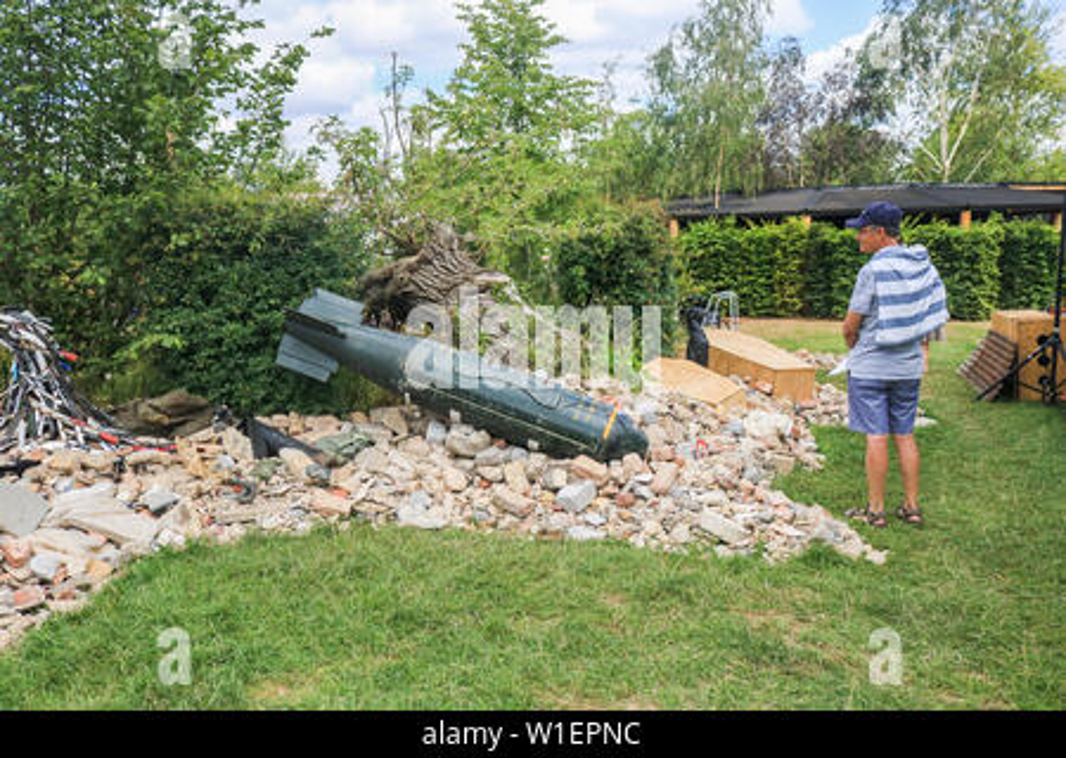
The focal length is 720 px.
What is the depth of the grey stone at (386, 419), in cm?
616.8
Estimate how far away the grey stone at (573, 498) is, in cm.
490.2
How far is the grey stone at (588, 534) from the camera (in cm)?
459.4
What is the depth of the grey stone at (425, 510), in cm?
476.2
